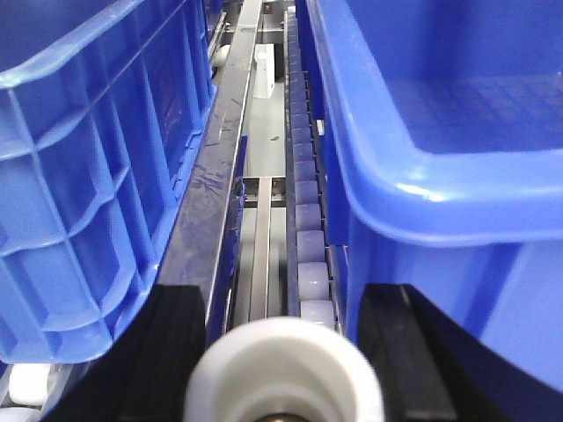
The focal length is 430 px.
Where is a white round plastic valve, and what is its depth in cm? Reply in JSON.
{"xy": [284, 365], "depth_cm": 9.6}
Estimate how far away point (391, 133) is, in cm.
12.8
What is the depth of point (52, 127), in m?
0.199
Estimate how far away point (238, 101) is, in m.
0.499
